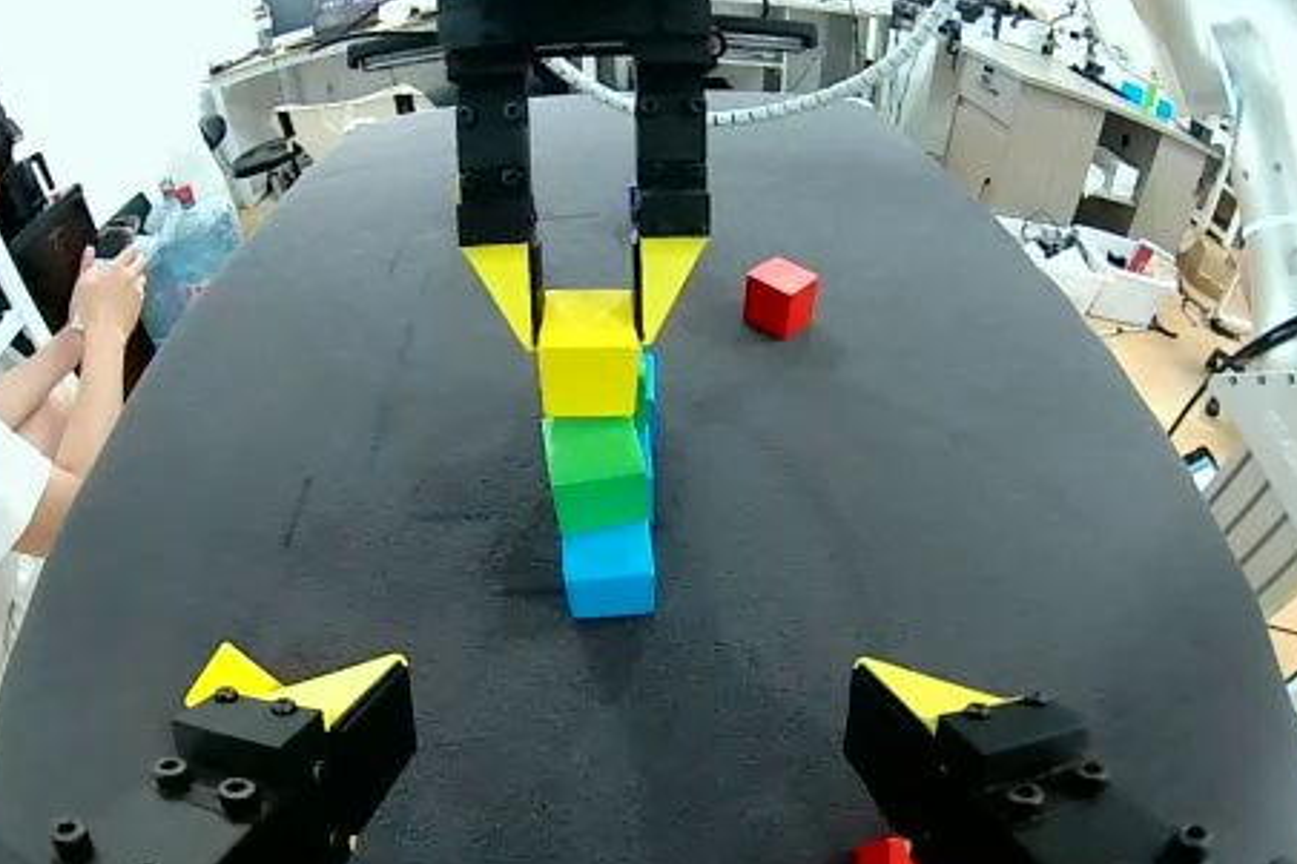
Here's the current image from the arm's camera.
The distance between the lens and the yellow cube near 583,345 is 18.0 centimetres.
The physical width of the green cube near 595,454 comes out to 3.0 centimetres.
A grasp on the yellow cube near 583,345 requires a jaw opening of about 3.1 centimetres.
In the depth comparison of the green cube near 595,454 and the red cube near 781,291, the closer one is the green cube.
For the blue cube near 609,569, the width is 2.9 centimetres.
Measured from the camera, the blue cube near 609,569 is 20.1 centimetres away.
